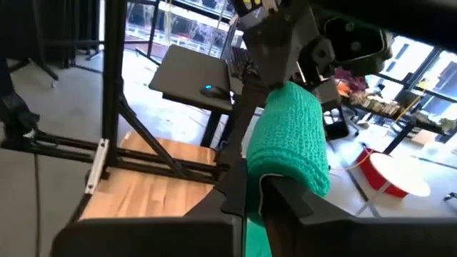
What is the two-direction offset between the gripper axis and the green fabric seen at (286, 153) in inches?
0.4 inches right, 0.6 inches up
Looking at this photo, what's the depth of the green fabric seen at (286, 153) in inches?
3.6 inches
